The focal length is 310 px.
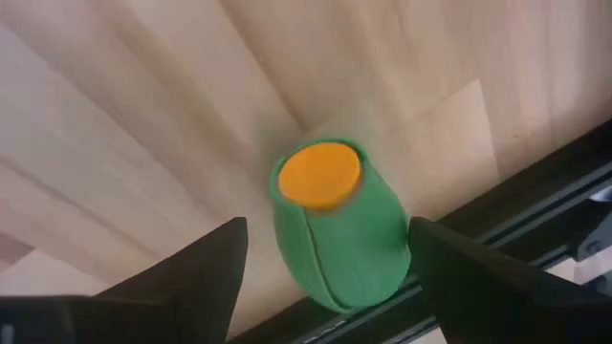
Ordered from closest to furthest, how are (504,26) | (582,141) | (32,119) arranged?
(32,119) < (504,26) < (582,141)

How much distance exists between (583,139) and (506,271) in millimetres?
159

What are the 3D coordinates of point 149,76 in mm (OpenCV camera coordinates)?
(-50, -32, 100)

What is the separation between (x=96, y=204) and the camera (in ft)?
0.40

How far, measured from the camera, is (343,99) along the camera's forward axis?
0.404ft

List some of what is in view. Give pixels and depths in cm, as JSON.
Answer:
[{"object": "green toy vegetable", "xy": [338, 228], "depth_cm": 10.2}, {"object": "black frame rail", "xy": [535, 205], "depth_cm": 17.5}]

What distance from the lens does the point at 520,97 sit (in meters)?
0.15

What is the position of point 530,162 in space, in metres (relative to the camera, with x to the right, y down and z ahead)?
(0.129, -0.006, 0.175)

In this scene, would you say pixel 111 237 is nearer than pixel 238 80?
No

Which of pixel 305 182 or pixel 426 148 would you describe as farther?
pixel 426 148

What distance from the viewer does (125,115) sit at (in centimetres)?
10.5

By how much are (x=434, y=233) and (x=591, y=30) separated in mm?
126

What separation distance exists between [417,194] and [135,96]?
13.9 cm

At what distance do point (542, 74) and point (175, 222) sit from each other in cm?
18.0

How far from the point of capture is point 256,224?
0.15 meters

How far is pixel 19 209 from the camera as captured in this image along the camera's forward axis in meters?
0.11

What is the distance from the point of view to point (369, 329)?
0.21 m

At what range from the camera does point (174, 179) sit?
12.4 cm
